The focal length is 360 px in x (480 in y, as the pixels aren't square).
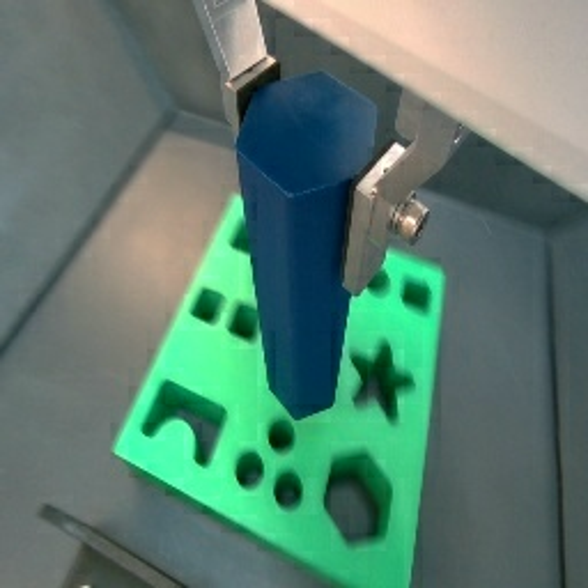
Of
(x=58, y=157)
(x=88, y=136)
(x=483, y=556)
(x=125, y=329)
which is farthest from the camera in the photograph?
(x=88, y=136)

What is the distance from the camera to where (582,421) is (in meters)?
0.32

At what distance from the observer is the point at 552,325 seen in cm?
38.2

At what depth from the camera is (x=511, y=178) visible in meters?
0.42

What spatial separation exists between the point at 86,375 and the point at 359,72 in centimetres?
37.9

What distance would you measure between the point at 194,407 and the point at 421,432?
0.19 metres

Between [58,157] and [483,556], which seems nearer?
[483,556]

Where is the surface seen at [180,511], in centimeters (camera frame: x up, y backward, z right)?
(-13.8, -30.2, -9.1)

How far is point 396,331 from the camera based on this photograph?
1.062 feet

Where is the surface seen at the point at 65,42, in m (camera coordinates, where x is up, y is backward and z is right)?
(0.233, -0.438, -0.274)

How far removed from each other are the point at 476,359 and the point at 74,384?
0.41 metres

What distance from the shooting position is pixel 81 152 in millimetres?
443

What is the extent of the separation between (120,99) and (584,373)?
1.925 feet

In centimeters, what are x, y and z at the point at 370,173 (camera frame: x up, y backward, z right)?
(2.8, -11.2, 2.6)

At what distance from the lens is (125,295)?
1.303ft

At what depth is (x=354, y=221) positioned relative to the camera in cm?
11.7

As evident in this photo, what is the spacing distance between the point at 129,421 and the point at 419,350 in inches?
9.75

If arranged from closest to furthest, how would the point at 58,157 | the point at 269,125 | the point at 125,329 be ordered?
the point at 269,125
the point at 125,329
the point at 58,157

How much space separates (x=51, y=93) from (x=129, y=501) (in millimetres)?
365

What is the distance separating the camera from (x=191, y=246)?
0.43 metres

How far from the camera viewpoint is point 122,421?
335 millimetres

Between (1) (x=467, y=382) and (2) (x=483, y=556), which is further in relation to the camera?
(1) (x=467, y=382)

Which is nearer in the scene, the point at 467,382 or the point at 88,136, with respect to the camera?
the point at 467,382
